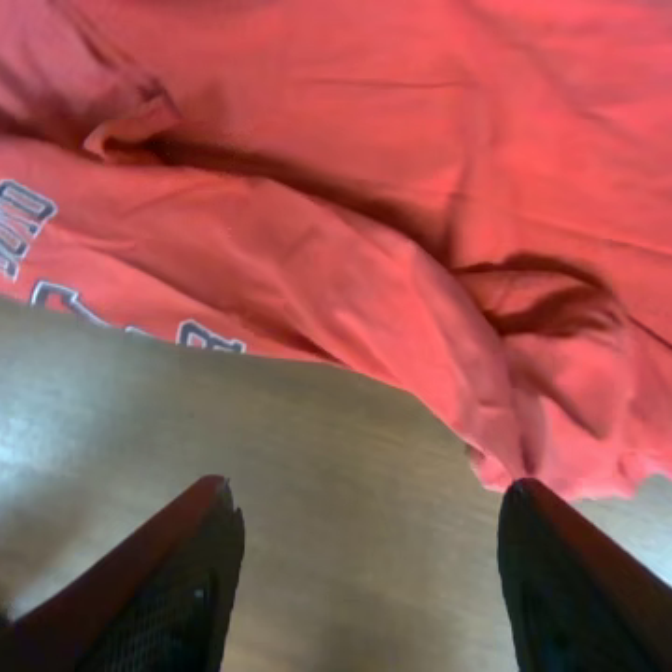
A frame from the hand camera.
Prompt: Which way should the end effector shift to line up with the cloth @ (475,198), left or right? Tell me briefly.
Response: In this image, the cloth @ (475,198) sits on the gripper's right.

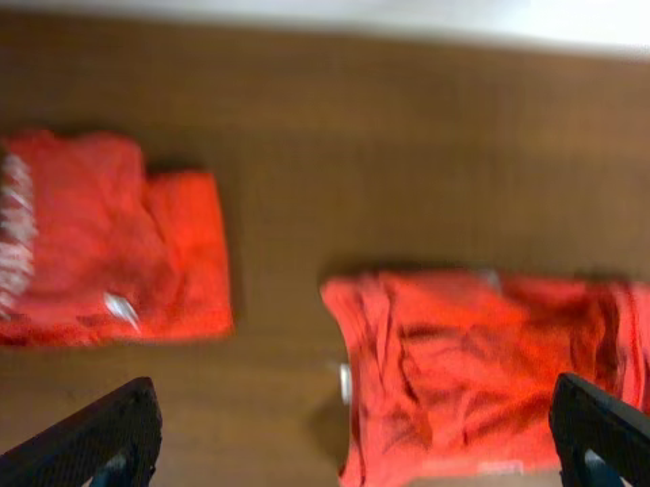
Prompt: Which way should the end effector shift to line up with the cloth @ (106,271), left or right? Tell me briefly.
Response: In this image, the cloth @ (106,271) sits on the gripper's left.

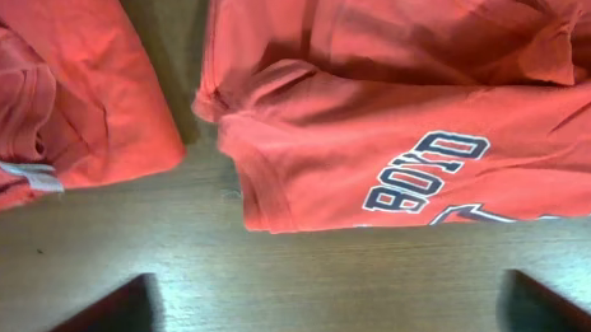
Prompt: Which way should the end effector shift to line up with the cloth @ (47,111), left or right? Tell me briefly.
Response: In this image, the cloth @ (47,111) sits on the gripper's left.

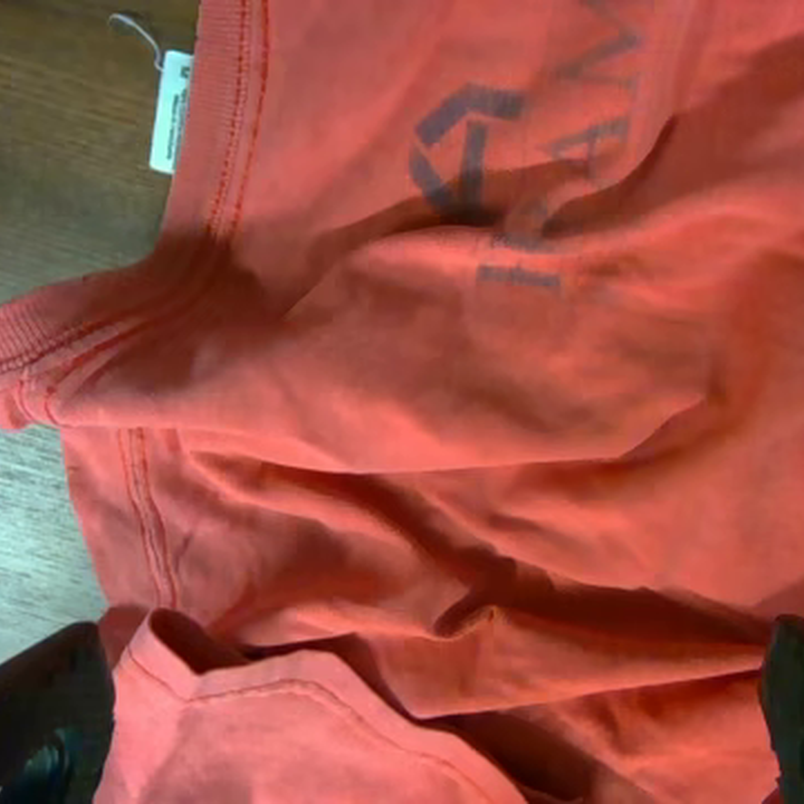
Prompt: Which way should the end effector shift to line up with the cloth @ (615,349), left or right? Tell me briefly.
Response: In this image, the cloth @ (615,349) sits on the gripper's right.

